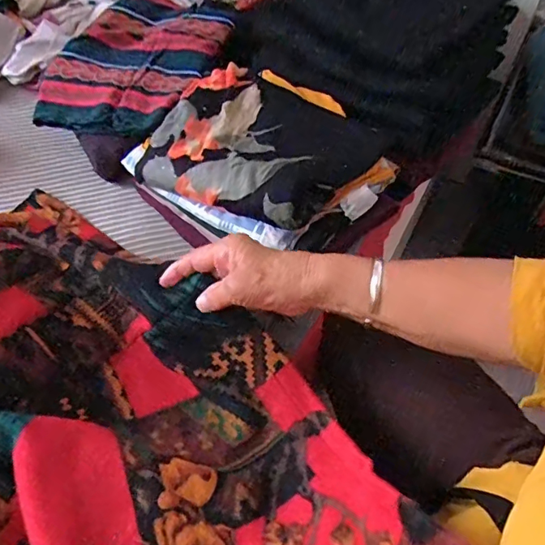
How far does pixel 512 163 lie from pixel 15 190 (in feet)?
2.304

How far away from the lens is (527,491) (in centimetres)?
26.1

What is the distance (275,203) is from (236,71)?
198mm

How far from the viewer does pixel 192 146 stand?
1.727 feet

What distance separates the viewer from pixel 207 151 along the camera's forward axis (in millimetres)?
520

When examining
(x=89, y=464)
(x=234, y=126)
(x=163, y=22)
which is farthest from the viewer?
(x=163, y=22)

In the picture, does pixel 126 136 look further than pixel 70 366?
Yes

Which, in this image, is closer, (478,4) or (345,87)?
(478,4)

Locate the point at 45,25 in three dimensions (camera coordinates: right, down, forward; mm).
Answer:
(-359, -390, 784)

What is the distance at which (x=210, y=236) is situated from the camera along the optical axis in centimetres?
55.4

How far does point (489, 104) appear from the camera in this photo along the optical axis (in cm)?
70.2

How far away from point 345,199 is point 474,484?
11.53 inches

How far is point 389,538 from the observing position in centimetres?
33.2

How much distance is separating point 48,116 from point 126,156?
11.3 centimetres

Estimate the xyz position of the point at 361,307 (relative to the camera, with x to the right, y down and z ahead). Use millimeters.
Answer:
(74, 29, 411)

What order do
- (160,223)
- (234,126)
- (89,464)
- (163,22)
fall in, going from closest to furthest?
(89,464), (234,126), (160,223), (163,22)

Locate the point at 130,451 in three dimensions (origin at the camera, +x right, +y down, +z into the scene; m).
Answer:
(-0.114, 0.145, 0.401)

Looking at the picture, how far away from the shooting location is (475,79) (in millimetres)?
680

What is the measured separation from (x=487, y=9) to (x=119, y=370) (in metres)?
0.587

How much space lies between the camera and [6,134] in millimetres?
695

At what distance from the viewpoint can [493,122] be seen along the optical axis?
2.386 feet

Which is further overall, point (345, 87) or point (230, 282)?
point (345, 87)

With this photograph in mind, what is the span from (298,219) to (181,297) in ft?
0.432
